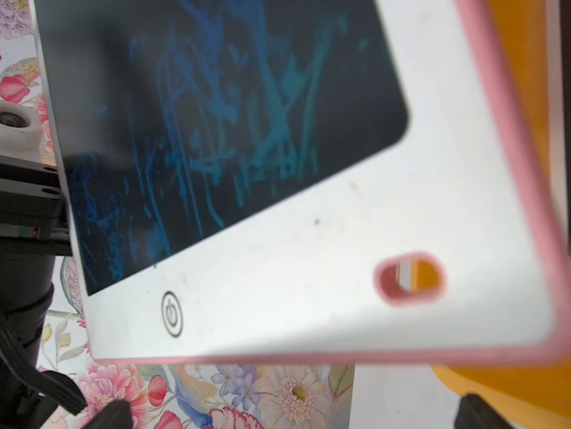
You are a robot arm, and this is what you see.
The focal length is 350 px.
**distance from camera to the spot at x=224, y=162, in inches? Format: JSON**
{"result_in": 3.0}

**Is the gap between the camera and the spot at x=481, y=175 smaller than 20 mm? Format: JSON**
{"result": false}

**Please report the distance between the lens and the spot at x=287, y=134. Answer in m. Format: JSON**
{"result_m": 0.061}

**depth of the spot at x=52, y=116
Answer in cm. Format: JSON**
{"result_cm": 16.3}

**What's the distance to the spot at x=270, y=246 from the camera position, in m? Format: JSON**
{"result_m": 0.067}

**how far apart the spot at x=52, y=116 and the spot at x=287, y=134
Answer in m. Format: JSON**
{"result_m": 0.152}

